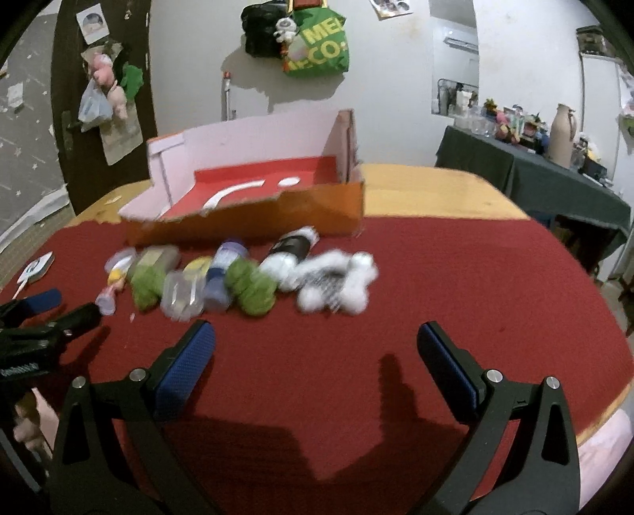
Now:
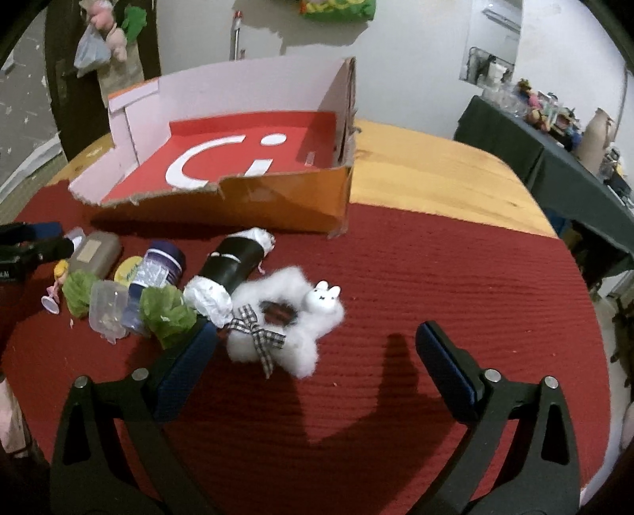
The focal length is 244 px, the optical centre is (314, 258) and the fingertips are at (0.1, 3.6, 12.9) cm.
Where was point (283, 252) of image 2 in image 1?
[323, 244]
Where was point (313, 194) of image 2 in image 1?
[340, 201]
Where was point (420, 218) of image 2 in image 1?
[417, 220]
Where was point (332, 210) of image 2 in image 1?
[354, 214]
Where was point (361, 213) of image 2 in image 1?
[371, 221]
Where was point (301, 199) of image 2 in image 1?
[332, 206]
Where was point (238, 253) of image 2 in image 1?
[296, 242]
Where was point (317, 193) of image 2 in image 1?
[343, 201]
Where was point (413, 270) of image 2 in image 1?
[421, 254]
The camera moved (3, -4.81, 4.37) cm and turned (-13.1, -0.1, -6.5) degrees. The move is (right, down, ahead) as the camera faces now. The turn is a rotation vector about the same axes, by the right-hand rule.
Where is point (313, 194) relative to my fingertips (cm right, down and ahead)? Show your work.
Match in image 1: (340, 201)
Lens distortion: small
Without the rotation = (340, 201) rotated by (13.1, 0.1, 6.5) degrees = (353, 142)
Disparity in y = 142 − 194 = -52 px
Pixels from centre = 142 − 258 = -116 px
Depth = (focal length × move down − pixels from centre × move ahead) / disparity = (244 × (-4.81) − (-116) × 4.37) / (-52) = (-1173.64 − (-506.92)) / (-52) = -666.72 / (-52) = 12.8 cm
Right of the camera = (x − centre x) × depth / focal length = (313 − 314) × 12.8 / 244 = -0.1 cm
Down from the camera = (y − centre y) × depth / focal length = (194 − 258) × 12.8 / 244 = -3.4 cm
From the fingertips = (right, down, depth) − fingertips = (-0.1, -3.4, 12.8) − (0.1, 3.6, 12.9) = (-0.2, -7.0, -0.1) cm
Between the fingers? no
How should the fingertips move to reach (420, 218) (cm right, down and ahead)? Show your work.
Match in image 1: (417, 220)
Lens distortion: small
Without the rotation = (417, 220) rotated by (13.1, 0.1, 6.5) degrees = (431, 173)
Disparity in y = 173 − 218 = -45 px
Pixels from centre = 173 − 258 = -85 px
Depth = (focal length × move down − pixels from centre × move ahead) / disparity = (244 × (-4.81) − (-85) × 4.37) / (-45) = (-1173.64 − (-371.45)) / (-45) = -802.19 / (-45) = 17.8 cm
Right of the camera ≈ 8.3 cm
Down from the camera ≈ -3.2 cm
From the fingertips = (right, down, depth) − fingertips = (8.3, -3.2, 17.8) − (0.1, 3.6, 12.9) = (8.2, -6.8, 4.9) cm
Between the fingers? no
